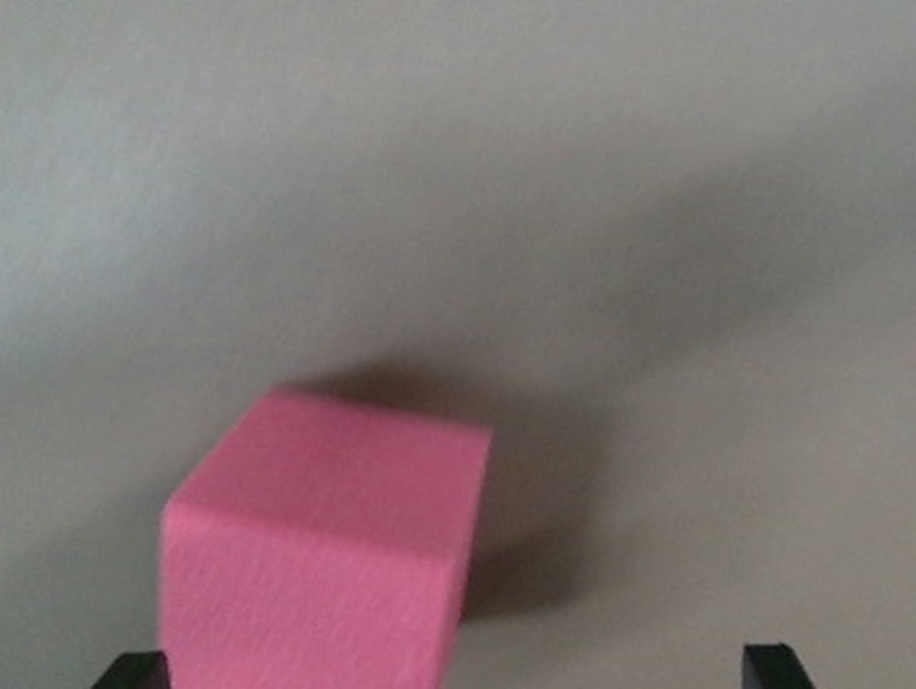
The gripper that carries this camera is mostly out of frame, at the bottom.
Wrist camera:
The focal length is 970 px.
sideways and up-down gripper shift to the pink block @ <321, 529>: left 3.0 cm; up 1.1 cm
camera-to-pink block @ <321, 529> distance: 19.5 cm
